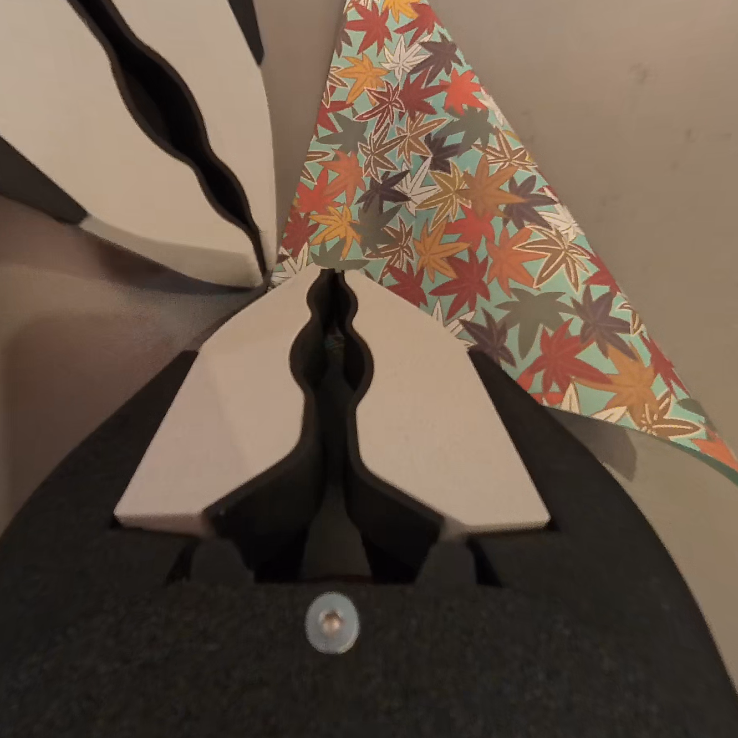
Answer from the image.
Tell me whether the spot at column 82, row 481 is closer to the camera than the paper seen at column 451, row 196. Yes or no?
Yes
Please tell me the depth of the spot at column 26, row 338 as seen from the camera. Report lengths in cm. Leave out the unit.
13
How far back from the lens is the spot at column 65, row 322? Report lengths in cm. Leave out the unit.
14
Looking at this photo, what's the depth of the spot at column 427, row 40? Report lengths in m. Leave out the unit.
0.14
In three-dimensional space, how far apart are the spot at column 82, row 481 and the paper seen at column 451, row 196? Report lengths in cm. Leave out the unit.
11
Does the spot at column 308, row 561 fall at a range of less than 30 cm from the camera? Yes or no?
Yes
